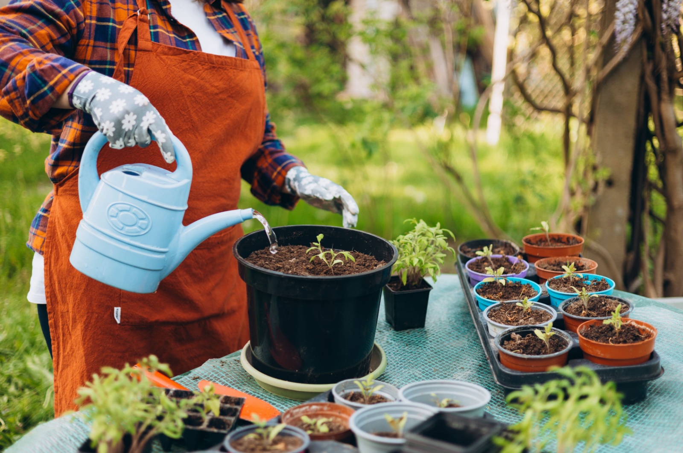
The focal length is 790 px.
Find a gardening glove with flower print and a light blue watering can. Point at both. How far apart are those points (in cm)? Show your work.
Gardening glove with flower print: at (122, 113), depth ≈ 107.8 cm
Light blue watering can: at (138, 221), depth ≈ 106.0 cm
Offset across the image ≈ 14.9 cm
Depth offset = 107.8 - 106.0 = 1.8 cm
Distance = sqrt(offset across the image^2 + depth offset^2) = sqrt(14.9^2 + 1.8^2) = 15.0 cm
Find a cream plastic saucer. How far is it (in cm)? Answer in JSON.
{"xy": [307, 388], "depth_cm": 112.2}
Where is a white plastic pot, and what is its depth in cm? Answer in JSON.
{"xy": [450, 391], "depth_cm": 102.7}
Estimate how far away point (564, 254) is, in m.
1.528
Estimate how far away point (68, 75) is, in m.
1.125
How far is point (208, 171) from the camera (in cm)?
137.0
